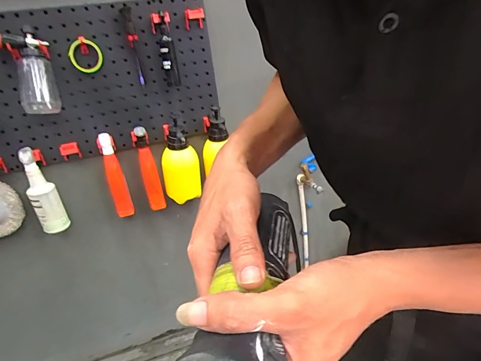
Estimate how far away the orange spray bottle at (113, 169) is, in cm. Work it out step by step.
Opposite edges: (101, 132), (127, 216)
Actual size: about 29.9 cm
Size in pixels = sqrt((127 - 101)^2 + (216 - 132)^2) = 88 px
Focal length: about 330 px
Distance = focal length * actual size / size in pixels = 330 * 29.9 / 88 = 112.1 cm
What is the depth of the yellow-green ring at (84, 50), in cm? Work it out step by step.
Opposite edges: (71, 43), (100, 68)
Actual size: about 11.6 cm
Size in pixels = sqrt((100 - 71)^2 + (68 - 43)^2) = 38 px
Distance = focal length * actual size / size in pixels = 330 * 11.6 / 38 = 100.7 cm
